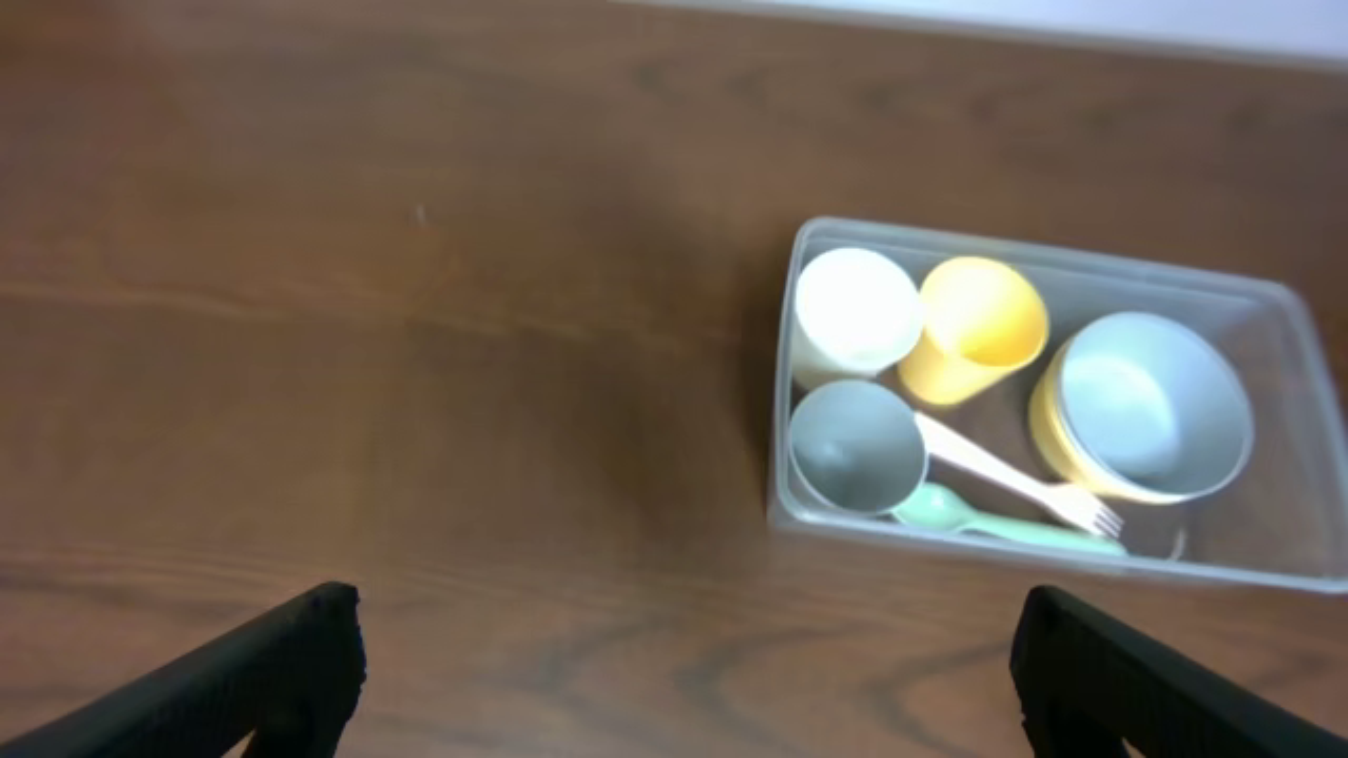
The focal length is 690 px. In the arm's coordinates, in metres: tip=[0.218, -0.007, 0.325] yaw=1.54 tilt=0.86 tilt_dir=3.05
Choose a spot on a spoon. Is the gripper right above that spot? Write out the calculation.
Spoon: at (934, 508)
Where the gripper would land: (634, 659)
Error right in the image ≈ 0.188 m
Error up in the image ≈ 0.091 m
Image right, in the arm's axes = (cos(yaw), sin(yaw)) = (cos(1.54), sin(1.54)) = (0.031, 1.000)
Image up, in the arm's axes = (-sin(yaw), cos(yaw)) = (-1.000, 0.031)
Move = error right * image right + error up * image up = 0.188 * (0.031, 1.000) + 0.091 * (-1.000, 0.031) = (-0.085, 0.191) m
Target = tip + move = (0.218, -0.007) + (-0.085, 0.191) = (0.133, 0.184) m
Distance to move = sqrt((-0.085)^2 + 0.191^2) = 0.209 m
Lined up (within 0.02 m)? 0.209 >= 0.02, so no
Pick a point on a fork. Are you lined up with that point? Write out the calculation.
Fork: at (1068, 502)
Where the gripper would land: (634, 659)
Error right in the image ≈ 0.282 m
Error up in the image ≈ 0.098 m
Image right, in the arm's axes = (cos(yaw), sin(yaw)) = (cos(1.54), sin(1.54)) = (0.031, 1.000)
Image up, in the arm's axes = (-sin(yaw), cos(yaw)) = (-1.000, 0.031)
Move = error right * image right + error up * image up = 0.282 * (0.031, 1.000) + 0.098 * (-1.000, 0.031) = (-0.089, 0.285) m
Target = tip + move = (0.218, -0.007) + (-0.089, 0.285) = (0.129, 0.278) m
Distance to move = sqrt((-0.089)^2 + 0.285^2) = 0.299 m
Lined up (within 0.02 m)? 0.299 >= 0.02, so no
